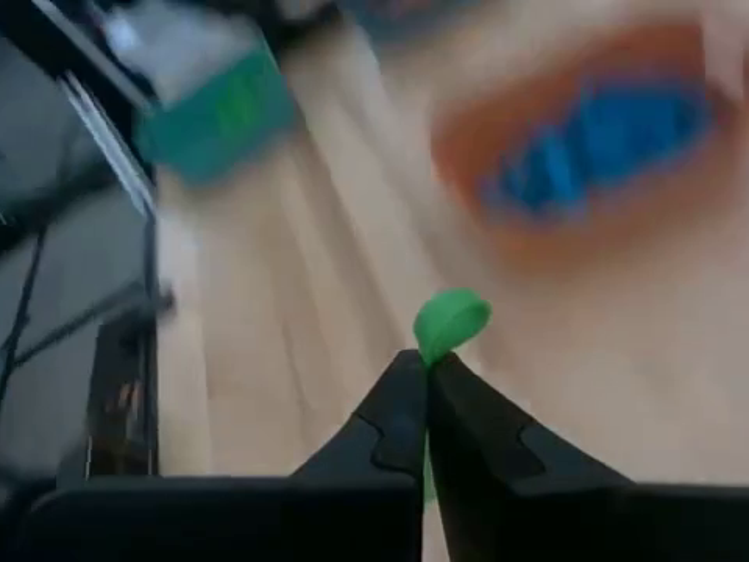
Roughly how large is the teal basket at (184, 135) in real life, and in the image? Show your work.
Real span ≈ 14.5 cm
Edges: (154, 163), (286, 84)
Apparent span = √((286 - 154)² + (163 - 84)²) = 154 px
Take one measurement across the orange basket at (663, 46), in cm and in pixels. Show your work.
Real span ≈ 11.0 cm
Edges: (576, 50), (655, 225)
Apparent span = √((655 - 576)² + (225 - 50)²) = 192 px
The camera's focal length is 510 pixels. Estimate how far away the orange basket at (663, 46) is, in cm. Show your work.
Depth = focal length · real span / apparent span = 510 · 11.0 / 192 = 29.2 cm
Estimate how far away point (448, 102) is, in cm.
40.2
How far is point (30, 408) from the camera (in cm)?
178.0
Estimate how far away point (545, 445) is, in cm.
6.6
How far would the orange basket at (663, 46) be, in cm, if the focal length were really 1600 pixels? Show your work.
Depth = focal length · real span / apparent span = 1600 · 11.0 / 192 = 91.7 cm
